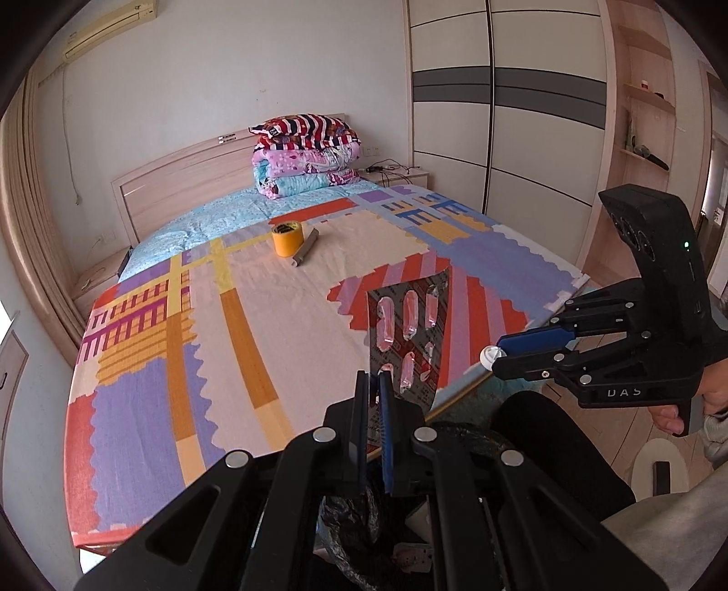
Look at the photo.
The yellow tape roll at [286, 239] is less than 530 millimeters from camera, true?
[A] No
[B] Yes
B
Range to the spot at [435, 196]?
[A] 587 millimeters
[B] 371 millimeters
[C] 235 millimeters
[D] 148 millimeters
A
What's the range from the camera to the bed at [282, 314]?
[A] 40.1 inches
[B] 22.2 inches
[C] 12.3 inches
C
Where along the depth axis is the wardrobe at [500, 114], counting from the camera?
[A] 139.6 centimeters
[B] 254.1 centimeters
A
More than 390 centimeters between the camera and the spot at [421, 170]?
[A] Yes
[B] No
B
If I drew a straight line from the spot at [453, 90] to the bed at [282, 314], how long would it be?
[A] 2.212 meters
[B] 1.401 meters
A
